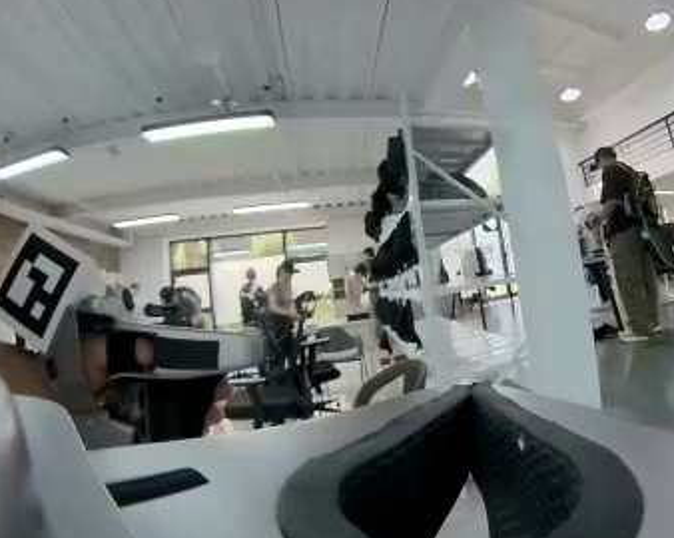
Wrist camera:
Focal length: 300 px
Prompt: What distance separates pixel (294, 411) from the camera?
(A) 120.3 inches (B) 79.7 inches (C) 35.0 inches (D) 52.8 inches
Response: (B) 79.7 inches

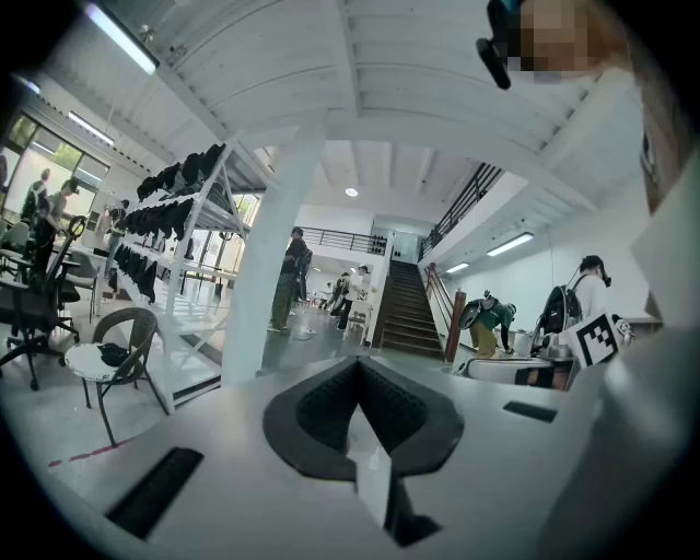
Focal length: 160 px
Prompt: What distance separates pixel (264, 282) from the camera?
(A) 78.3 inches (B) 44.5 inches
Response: (B) 44.5 inches

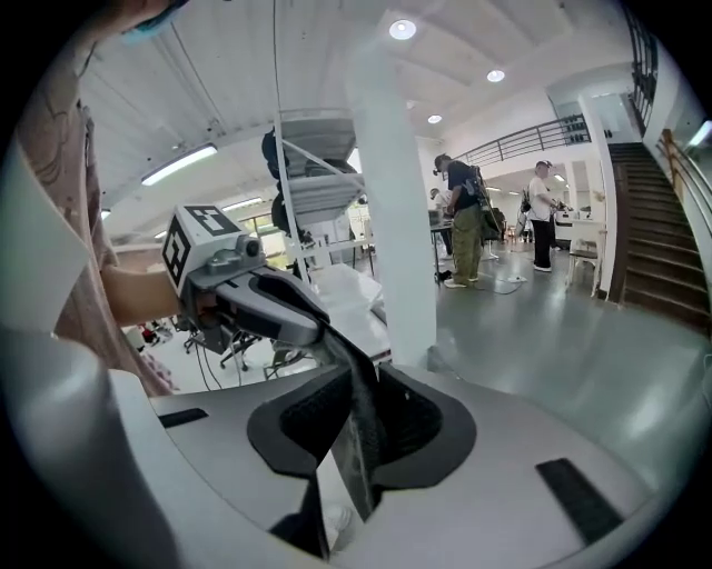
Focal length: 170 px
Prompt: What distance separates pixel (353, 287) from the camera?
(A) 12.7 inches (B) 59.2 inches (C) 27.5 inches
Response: (B) 59.2 inches

